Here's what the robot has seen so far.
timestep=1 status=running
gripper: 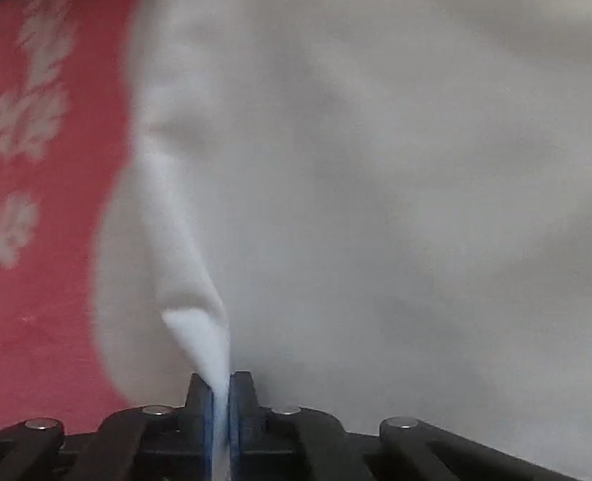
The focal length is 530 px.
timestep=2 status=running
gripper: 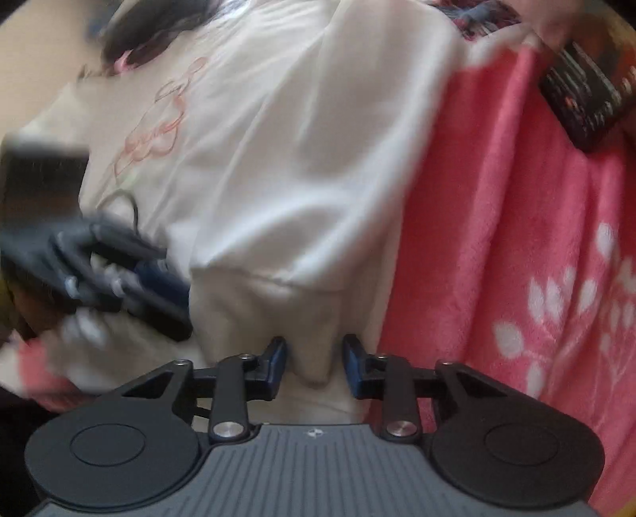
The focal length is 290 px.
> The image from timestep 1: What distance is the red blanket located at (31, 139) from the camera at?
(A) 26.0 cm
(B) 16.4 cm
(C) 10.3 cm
A
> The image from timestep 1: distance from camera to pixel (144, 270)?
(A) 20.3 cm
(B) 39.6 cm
A
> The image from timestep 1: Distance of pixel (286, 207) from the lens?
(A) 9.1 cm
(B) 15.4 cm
B
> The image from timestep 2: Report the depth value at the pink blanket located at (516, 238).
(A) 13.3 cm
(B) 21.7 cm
A
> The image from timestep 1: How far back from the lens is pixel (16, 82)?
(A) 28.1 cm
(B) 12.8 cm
A
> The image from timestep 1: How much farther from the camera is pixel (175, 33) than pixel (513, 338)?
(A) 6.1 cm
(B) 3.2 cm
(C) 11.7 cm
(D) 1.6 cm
A
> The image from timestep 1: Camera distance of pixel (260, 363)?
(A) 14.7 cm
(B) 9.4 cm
A
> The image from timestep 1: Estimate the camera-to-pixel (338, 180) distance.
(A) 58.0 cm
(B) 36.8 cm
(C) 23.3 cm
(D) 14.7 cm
D
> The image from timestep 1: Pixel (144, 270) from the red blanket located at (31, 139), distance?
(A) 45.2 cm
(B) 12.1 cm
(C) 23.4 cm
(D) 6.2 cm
B
